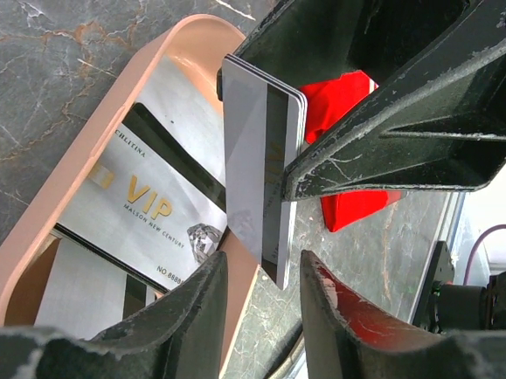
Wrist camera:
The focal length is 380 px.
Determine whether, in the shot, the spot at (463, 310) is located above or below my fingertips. In the shot, the spot at (463, 310) is below the fingertips.
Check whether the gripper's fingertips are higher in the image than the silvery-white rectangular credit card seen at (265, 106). No.
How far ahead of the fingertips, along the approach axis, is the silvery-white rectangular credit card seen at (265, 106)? Roughly 0.026m ahead of the tips.
